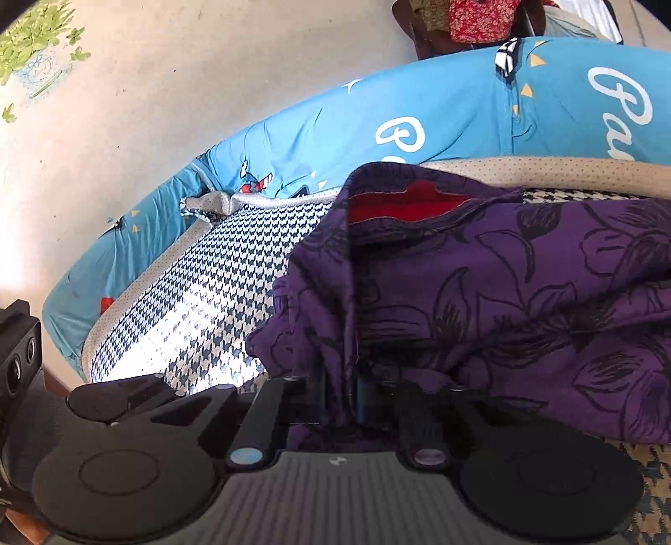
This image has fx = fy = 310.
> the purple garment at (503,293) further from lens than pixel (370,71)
No
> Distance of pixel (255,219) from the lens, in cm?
It's roughly 63.2 centimeters from the lens.
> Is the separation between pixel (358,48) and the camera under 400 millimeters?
No
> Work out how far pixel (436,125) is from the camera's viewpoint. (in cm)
It's about 37.1 centimeters away.
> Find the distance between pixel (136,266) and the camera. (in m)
The depth is 0.653 meters.
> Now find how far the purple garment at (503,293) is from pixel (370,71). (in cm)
I get 133.6 centimeters.
